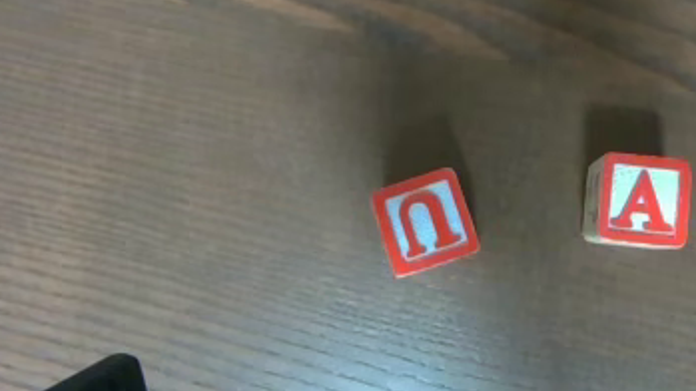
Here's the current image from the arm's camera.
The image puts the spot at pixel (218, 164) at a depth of 26 centimetres.
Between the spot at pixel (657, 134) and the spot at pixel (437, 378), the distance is 12 centimetres.
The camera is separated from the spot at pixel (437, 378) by 24 centimetres.
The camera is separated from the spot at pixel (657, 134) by 23 centimetres.
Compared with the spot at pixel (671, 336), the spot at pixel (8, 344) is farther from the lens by 4 centimetres.
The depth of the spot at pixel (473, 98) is 25 centimetres.
